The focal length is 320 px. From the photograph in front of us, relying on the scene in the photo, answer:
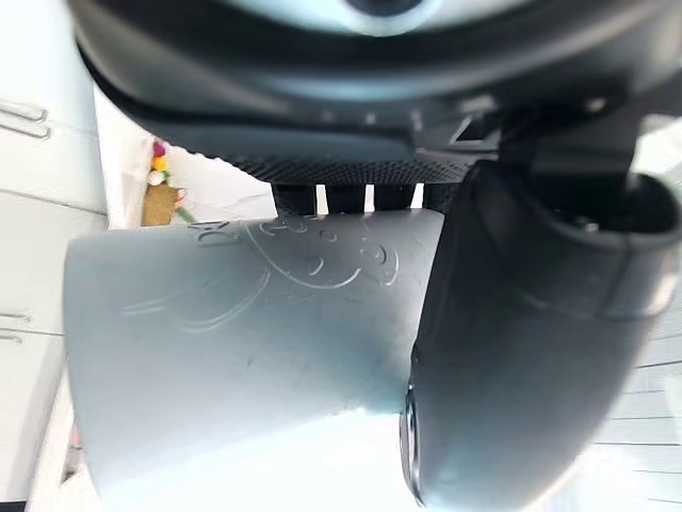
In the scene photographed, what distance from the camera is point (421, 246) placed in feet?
0.343

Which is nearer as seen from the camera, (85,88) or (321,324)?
(321,324)

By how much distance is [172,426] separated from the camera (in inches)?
2.69

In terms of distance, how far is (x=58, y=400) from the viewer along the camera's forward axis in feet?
2.809

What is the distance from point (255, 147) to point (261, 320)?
39 mm

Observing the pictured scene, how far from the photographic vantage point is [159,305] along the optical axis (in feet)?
0.244

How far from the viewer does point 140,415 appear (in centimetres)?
6.6

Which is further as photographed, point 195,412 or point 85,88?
point 85,88

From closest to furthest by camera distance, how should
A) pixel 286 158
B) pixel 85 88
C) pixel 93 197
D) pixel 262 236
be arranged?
1. pixel 286 158
2. pixel 262 236
3. pixel 85 88
4. pixel 93 197

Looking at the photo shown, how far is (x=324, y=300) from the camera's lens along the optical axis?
8.5 centimetres

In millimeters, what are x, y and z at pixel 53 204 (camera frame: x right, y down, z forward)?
(-968, -216, 1015)

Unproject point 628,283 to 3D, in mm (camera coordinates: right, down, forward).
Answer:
(37, 2, 43)

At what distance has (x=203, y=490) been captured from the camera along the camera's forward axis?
3.00 inches

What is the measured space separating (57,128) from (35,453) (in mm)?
822

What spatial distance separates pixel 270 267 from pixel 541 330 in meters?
0.064

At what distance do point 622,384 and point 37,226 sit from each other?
1384 mm

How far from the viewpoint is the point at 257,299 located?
0.263ft

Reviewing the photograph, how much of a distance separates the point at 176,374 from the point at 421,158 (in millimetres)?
69

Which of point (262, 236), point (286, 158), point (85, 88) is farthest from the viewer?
point (85, 88)

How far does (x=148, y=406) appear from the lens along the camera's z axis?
67mm

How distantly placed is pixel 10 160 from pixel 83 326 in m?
1.210

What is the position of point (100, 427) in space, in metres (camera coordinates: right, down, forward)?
(-0.052, 0.032, 0.065)
